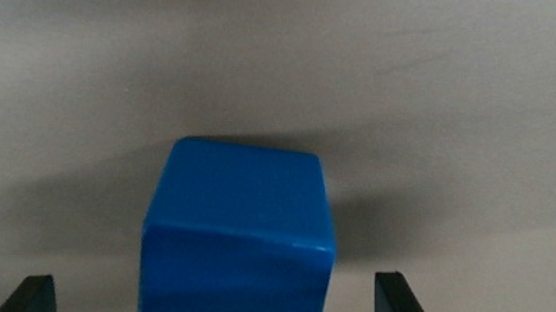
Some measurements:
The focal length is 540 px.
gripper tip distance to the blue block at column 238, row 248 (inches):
1.2
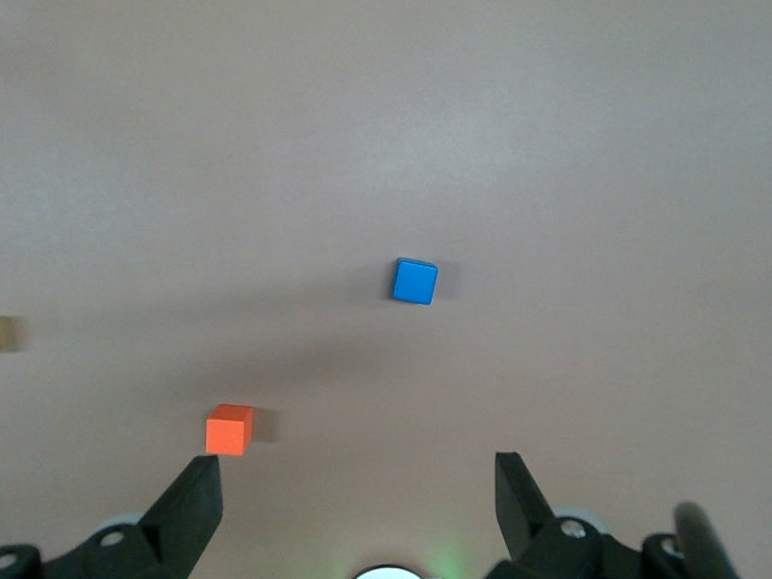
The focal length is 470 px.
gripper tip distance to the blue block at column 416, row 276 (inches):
17.3
